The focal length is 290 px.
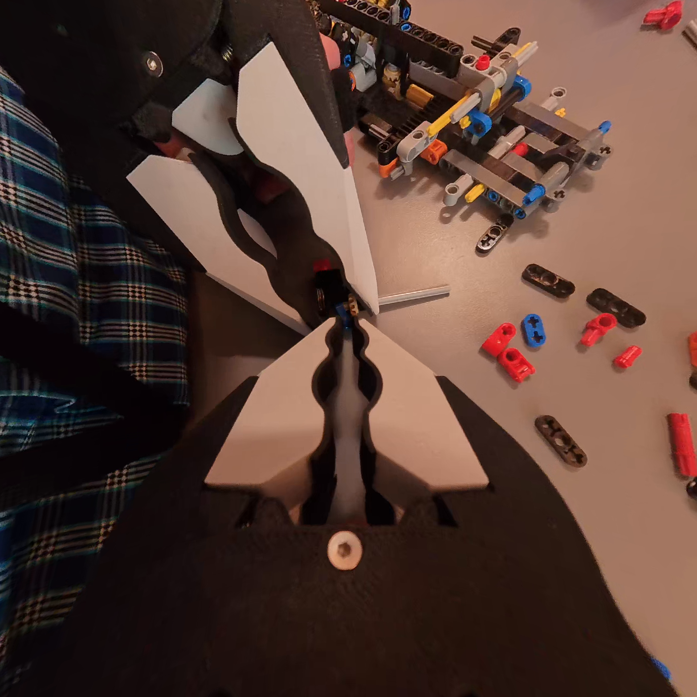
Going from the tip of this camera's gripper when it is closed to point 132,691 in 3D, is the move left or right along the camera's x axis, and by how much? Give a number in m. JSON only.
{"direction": "left", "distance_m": 0.027}

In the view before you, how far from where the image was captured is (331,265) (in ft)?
0.543

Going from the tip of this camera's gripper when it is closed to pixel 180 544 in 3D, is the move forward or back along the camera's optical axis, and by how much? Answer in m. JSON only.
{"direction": "back", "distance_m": 0.099}

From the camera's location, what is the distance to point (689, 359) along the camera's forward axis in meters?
0.125

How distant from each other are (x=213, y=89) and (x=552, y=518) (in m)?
0.163

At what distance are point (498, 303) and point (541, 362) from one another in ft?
0.111

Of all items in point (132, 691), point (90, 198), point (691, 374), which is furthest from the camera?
point (90, 198)

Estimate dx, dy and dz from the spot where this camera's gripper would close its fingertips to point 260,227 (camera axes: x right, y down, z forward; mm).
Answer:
(-53, -57, 21)

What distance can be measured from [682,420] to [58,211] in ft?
0.867

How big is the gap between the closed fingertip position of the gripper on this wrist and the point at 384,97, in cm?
14.2

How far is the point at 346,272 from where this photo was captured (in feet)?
0.415

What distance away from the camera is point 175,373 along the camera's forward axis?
5.72 inches

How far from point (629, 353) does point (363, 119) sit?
18.2cm

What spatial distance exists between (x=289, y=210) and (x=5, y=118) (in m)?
0.116

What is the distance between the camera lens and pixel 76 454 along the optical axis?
10.3cm

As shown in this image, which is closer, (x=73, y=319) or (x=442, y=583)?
(x=442, y=583)

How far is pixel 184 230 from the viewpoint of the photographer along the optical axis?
0.384 feet

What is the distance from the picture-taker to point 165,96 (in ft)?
0.324

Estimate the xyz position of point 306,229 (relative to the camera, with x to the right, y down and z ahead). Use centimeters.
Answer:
(-2.5, -7.2, 17.6)

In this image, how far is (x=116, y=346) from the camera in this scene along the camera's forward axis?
5.21 inches

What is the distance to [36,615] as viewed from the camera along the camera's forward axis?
0.101 metres

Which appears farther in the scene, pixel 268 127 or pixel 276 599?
pixel 268 127

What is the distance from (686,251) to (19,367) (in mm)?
261

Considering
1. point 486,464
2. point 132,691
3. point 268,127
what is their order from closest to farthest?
point 132,691
point 486,464
point 268,127

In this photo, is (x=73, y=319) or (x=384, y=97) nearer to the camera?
(x=73, y=319)

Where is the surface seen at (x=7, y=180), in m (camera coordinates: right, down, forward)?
(-0.121, -0.059, 0.104)

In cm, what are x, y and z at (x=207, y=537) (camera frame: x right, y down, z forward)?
(-2.6, 3.5, 5.5)
